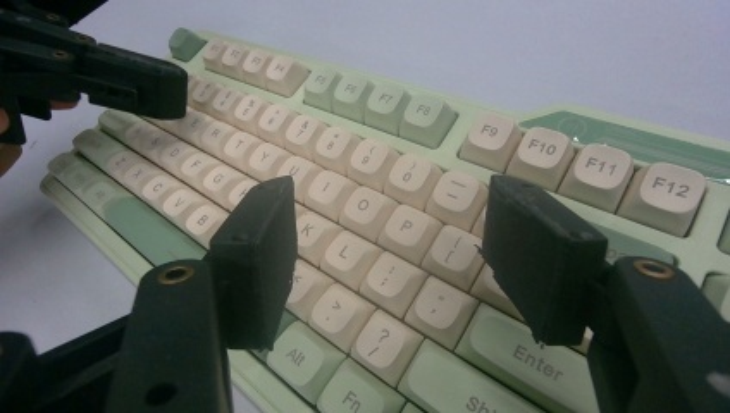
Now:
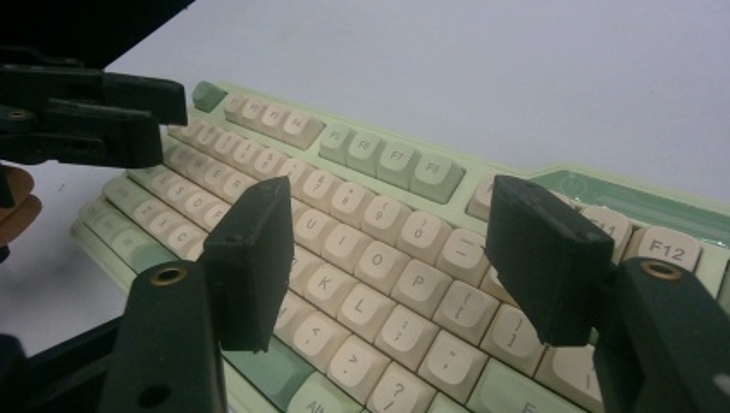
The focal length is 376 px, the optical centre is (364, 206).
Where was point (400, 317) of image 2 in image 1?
[386, 263]
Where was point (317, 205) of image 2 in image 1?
[300, 152]
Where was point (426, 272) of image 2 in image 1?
[414, 217]
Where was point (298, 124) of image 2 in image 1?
[281, 69]
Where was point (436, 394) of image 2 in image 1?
[423, 340]
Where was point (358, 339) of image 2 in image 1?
[342, 287]
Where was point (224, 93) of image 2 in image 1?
[204, 42]
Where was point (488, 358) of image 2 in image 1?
[478, 304]
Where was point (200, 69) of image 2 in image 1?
[180, 22]
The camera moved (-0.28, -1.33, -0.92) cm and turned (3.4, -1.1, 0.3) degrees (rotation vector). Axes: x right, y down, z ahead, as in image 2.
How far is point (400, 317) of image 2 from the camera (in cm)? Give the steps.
Same point in image 1: (386, 263)
Lens distortion: small
Corrected for the turn = (386, 263) rotated by (-3.4, 1.1, -0.3) degrees = (394, 286)
Shift in y = 286 - 317 = -31 px
Pixels from centre = 286 - 206 = 80 px
Depth = (focal length * move down - pixels from centre * move ahead) / shift = (376 * (-1.33) - 80 * (-0.92)) / (-31) = (-500.08 - (-73.6)) / (-31) = -426.48 / (-31) = 13.8 cm
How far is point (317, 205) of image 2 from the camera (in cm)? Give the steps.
Same point in image 1: (300, 152)
Lens distortion: small
Corrected for the turn = (300, 152) rotated by (-3.4, 1.1, -0.3) degrees = (308, 175)
Shift in y = 175 - 205 = -30 px
Pixels from centre = 175 - 206 = -31 px
Depth = (focal length * move down - pixels from centre * move ahead) / shift = (376 * (-1.33) - (-31) * (-0.92)) / (-30) = (-500.08 - 28.52) / (-30) = -528.6 / (-30) = 17.6 cm
